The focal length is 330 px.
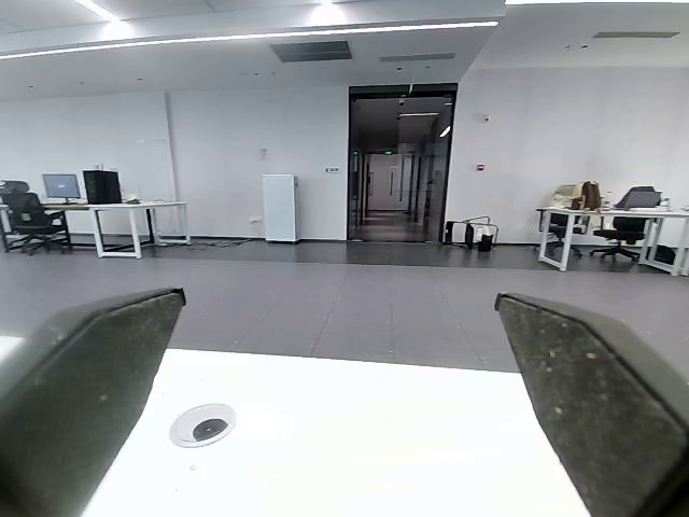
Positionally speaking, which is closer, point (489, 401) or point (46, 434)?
point (46, 434)

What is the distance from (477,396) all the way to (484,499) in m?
0.126

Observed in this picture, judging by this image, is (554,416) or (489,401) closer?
(554,416)

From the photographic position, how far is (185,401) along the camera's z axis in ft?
1.095

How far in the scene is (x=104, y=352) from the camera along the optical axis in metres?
0.064

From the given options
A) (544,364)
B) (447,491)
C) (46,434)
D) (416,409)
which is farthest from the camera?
(416,409)

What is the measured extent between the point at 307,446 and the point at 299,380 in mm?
100

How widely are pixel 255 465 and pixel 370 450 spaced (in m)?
0.093

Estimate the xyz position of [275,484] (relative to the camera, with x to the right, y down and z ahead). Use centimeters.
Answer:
(-5.0, 15.1, 24.0)

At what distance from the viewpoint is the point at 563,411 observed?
6.7 centimetres

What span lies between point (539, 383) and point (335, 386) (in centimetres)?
30.4

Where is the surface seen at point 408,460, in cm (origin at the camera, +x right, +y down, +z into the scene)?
(5.2, 14.7, 26.2)

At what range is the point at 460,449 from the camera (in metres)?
0.274

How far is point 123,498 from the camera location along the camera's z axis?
0.227 meters

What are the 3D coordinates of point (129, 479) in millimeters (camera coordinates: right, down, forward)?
(-158, 151, 242)

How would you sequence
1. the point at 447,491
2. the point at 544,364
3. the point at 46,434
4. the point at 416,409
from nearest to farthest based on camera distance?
the point at 46,434
the point at 544,364
the point at 447,491
the point at 416,409

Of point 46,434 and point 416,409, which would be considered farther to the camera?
point 416,409

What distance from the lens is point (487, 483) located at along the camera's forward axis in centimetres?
24.2

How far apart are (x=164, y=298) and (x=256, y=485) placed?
214 mm

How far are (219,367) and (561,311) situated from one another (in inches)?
15.46

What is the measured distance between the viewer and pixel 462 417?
0.313m

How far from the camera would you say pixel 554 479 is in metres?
0.245

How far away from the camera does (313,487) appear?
0.781ft
